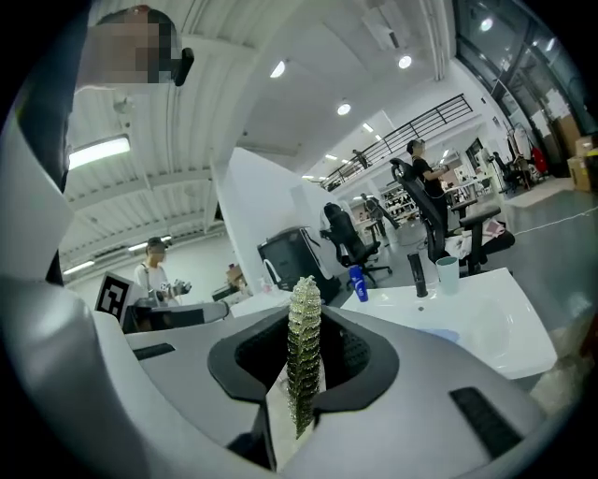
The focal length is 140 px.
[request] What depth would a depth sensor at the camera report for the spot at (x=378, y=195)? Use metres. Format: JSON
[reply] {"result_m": 5.25}
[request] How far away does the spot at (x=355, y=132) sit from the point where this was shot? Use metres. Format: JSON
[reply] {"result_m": 4.99}
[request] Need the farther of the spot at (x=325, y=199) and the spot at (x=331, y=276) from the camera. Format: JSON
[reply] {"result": "spot at (x=325, y=199)"}
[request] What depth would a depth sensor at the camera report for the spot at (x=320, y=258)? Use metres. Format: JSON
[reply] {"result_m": 1.83}
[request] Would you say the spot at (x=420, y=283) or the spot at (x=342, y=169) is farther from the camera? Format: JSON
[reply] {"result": "spot at (x=342, y=169)"}
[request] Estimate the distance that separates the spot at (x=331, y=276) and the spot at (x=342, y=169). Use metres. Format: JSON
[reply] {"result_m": 5.82}
